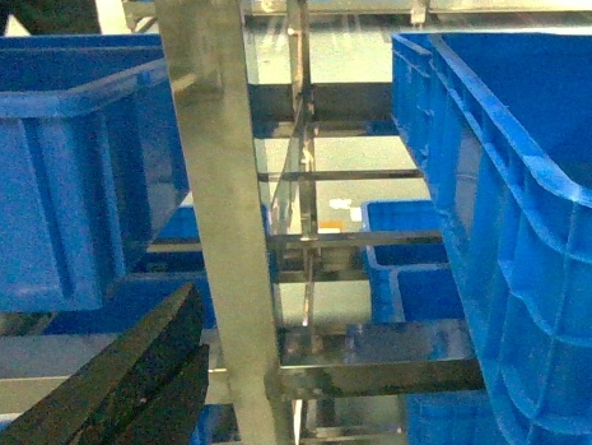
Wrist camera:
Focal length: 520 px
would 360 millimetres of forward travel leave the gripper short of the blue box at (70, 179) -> no
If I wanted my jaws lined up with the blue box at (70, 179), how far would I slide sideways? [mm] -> 223 left
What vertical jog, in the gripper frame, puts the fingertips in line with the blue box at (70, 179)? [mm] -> 119 down
